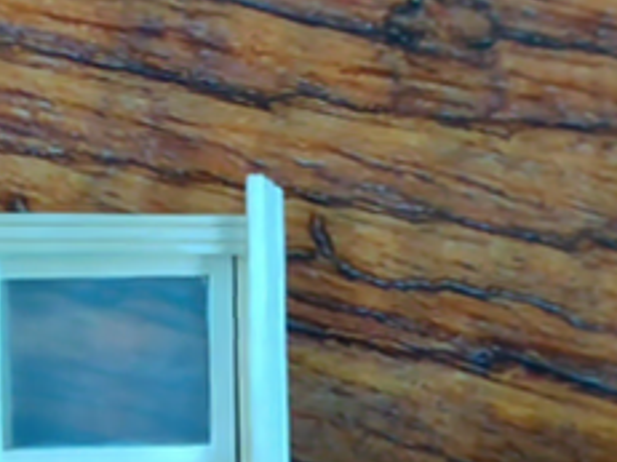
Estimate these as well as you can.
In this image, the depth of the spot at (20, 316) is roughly 27.4 centimeters.
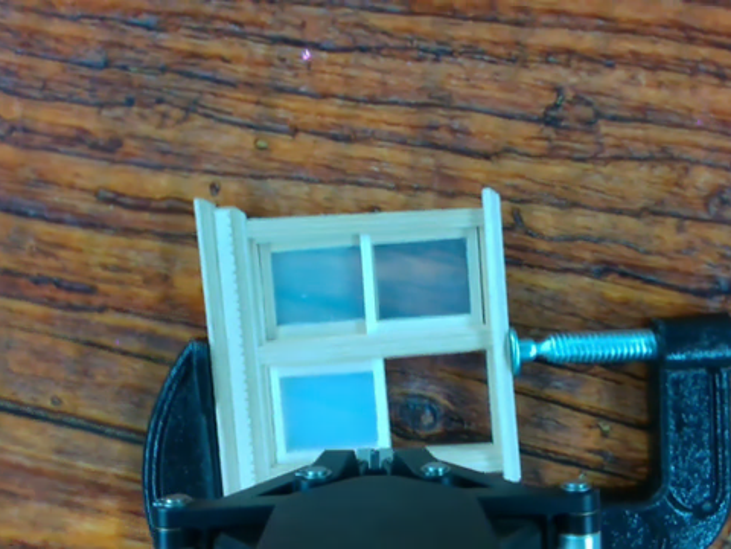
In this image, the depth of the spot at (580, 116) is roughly 34.6 centimeters.
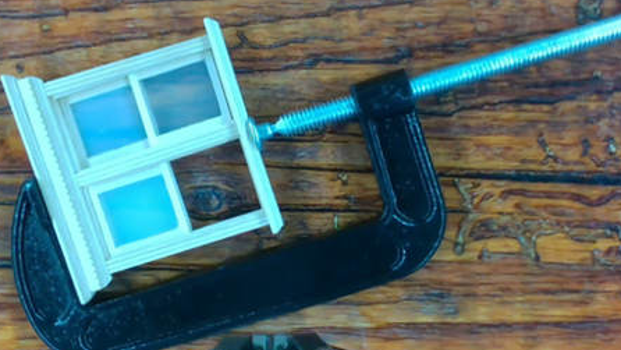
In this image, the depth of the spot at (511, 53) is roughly 40.9 centimeters.
